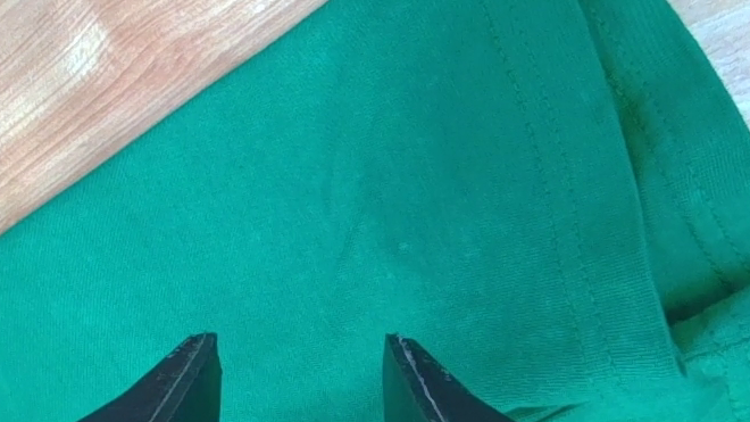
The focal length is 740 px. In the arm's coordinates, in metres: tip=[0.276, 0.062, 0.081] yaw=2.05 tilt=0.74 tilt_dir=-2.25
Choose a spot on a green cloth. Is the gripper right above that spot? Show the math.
Green cloth: at (385, 206)
Going straight down, the gripper lands at: (381, 283)
Gap right in the image ≈ 0.002 m
Gap up in the image ≈ 0.023 m
Image right, in the arm's axes = (cos(yaw), sin(yaw)) = (cos(2.05), sin(2.05)) = (-0.461, 0.887)
Image up, in the arm's axes = (-sin(yaw), cos(yaw)) = (-0.887, -0.461)
Move = gap right · image right + gap up · image up = 0.002 · (-0.461, 0.887) + 0.023 · (-0.887, -0.461) = (-0.021, -0.009) m
Goal = tip + move = (0.276, 0.062) + (-0.021, -0.009) = (0.255, 0.053) m
Length of the move = √((-0.021)² + (-0.009)²) = 0.023 m
Lined up (within 0.02 m)? 0.023 ≥ 0.02, so no
